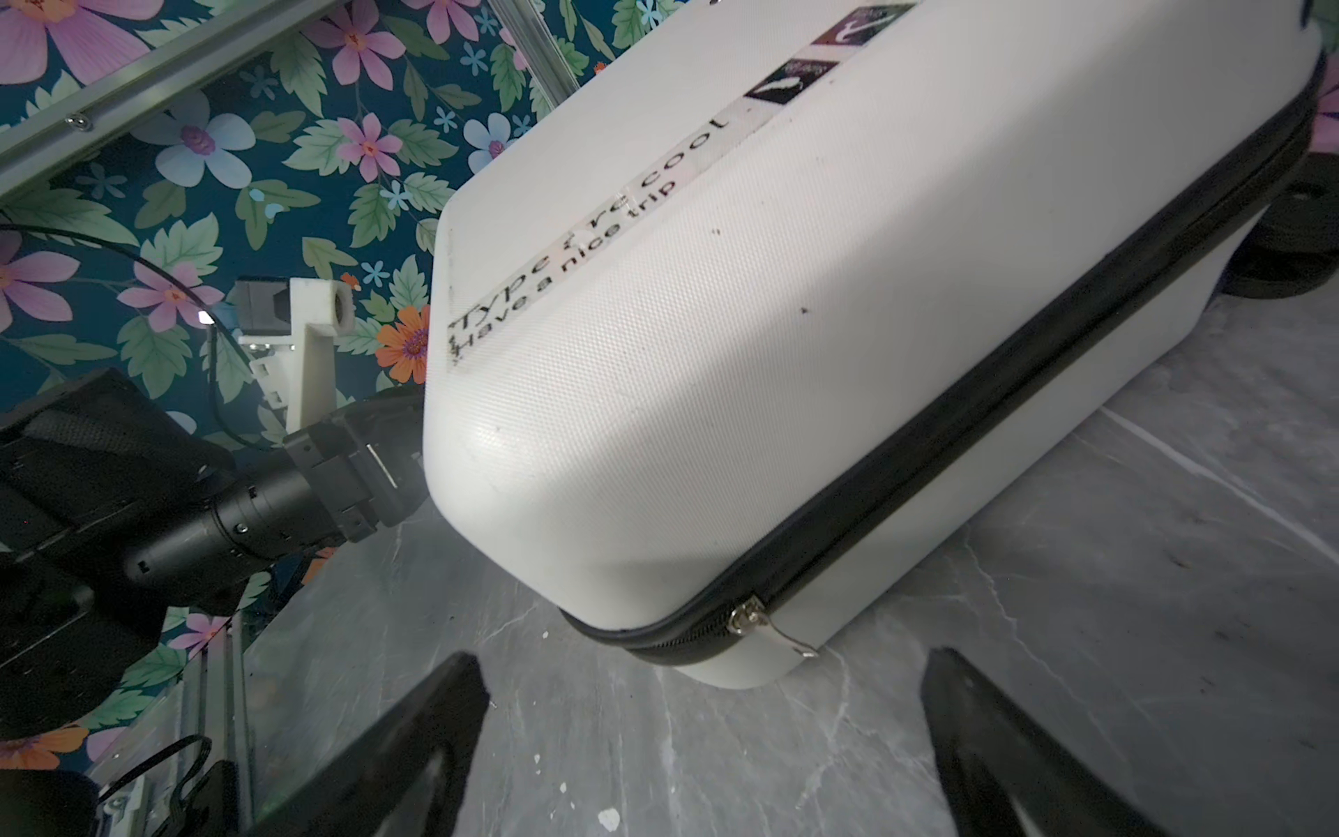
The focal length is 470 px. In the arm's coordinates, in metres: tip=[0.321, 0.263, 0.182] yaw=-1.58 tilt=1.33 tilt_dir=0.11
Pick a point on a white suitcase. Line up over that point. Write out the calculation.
White suitcase: at (724, 363)
Where the gripper would land: (873, 815)
Offset right in the image ≈ 0.020 m, after correcting for the viewing angle (in raw pixels, the point is left of the landing spot)
Offset up in the image ≈ 0.056 m
Image right, in the arm's axes = (cos(yaw), sin(yaw)) = (cos(-1.58), sin(-1.58)) = (-0.009, -1.000)
Image up, in the arm's axes = (-sin(yaw), cos(yaw)) = (1.000, -0.009)
Move = offset right · image right + offset up · image up = 0.020 · (-0.009, -1.000) + 0.056 · (1.000, -0.009) = (0.056, -0.021) m
New position = tip + move = (0.321, 0.263) + (0.056, -0.021) = (0.377, 0.242) m
Length of the move = √(0.056² + (-0.021)²) = 0.060 m
Lined up before the move (within 0.02 m)? 0.060 ≥ 0.02, so no
